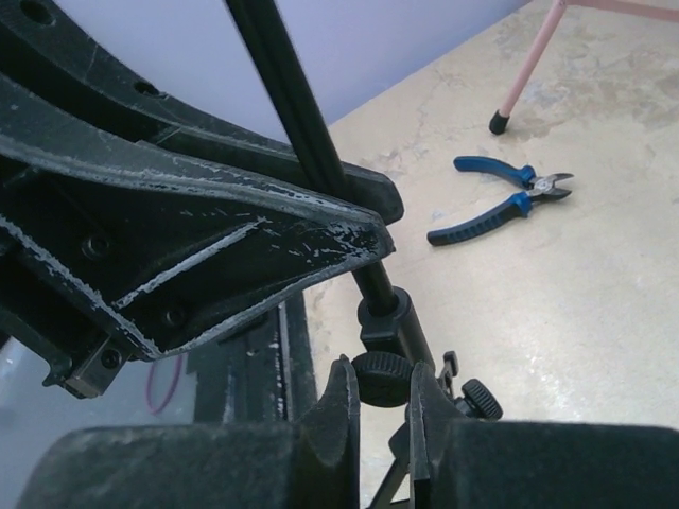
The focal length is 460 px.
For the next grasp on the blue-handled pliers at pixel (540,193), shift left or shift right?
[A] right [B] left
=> [A] right
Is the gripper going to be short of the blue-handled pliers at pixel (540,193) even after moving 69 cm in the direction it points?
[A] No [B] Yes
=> [A] No
